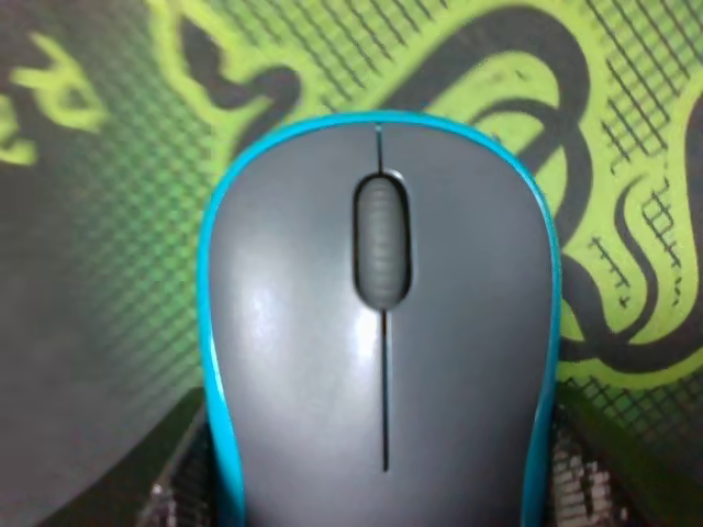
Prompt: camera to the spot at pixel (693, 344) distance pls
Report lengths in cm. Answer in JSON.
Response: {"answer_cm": 14.8}

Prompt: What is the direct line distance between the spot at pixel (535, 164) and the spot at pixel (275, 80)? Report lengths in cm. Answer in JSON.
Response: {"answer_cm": 5.7}

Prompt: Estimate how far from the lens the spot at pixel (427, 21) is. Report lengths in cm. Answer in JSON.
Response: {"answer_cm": 13.3}

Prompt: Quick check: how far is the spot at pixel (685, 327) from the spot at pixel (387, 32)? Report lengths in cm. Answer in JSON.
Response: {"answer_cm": 9.1}

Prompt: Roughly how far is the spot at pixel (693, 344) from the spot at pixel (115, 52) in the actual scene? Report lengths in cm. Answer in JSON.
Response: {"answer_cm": 13.7}

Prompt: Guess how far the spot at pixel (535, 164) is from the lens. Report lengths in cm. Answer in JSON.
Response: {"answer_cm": 13.9}

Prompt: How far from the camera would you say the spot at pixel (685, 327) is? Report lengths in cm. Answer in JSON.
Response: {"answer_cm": 14.8}

